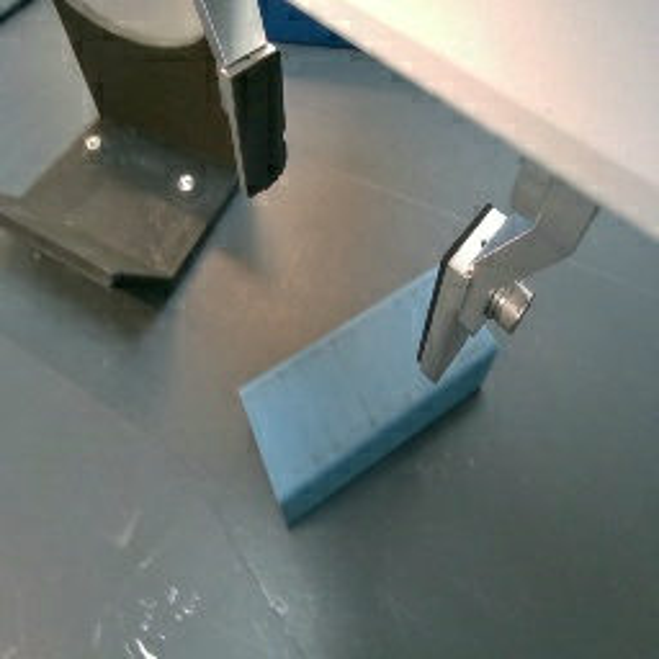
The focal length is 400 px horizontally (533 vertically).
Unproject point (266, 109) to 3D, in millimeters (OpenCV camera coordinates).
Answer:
(-21, -62, 149)

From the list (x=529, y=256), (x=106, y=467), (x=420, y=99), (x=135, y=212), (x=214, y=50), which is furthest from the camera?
(x=420, y=99)

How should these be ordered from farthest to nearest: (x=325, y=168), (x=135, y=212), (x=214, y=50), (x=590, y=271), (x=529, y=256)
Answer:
(x=325, y=168) → (x=135, y=212) → (x=590, y=271) → (x=214, y=50) → (x=529, y=256)

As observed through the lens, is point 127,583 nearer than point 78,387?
Yes

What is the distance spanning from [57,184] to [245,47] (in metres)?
0.178

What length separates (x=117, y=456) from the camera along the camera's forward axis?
0.177m

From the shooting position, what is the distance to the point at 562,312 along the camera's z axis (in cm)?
20.0

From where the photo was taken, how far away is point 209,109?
227mm

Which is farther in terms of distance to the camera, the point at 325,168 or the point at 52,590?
the point at 325,168

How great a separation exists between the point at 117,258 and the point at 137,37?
0.099 metres

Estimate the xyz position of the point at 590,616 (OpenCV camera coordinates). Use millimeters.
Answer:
(96, 77, 143)

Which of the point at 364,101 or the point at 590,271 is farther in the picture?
the point at 364,101

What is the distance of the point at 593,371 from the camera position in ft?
0.607

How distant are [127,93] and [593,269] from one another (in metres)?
0.284

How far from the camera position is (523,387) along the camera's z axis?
0.600 feet

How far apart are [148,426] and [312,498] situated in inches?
3.27

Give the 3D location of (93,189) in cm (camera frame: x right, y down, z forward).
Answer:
(-14.0, -6.5, 24.5)

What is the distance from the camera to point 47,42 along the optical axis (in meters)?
0.342

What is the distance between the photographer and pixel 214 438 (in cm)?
17.9

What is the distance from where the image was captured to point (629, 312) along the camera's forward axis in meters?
0.198

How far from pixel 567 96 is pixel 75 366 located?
214 millimetres

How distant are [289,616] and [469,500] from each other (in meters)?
0.078

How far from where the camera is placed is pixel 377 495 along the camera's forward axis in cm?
16.5
